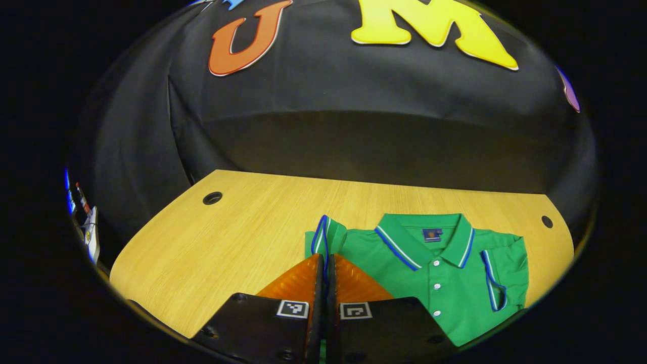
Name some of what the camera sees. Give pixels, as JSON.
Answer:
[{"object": "wooden worktop", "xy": [242, 227]}]

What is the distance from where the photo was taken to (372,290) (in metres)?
0.067

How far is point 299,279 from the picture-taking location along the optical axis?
0.281ft

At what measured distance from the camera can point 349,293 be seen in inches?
2.63

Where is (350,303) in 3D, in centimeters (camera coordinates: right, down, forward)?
(1.3, 6.3, 5.6)

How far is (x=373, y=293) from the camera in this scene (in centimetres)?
6.4

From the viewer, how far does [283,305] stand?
0.054m

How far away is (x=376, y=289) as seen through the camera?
0.068m

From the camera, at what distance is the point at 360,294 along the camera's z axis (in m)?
0.064

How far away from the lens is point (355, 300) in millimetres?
58
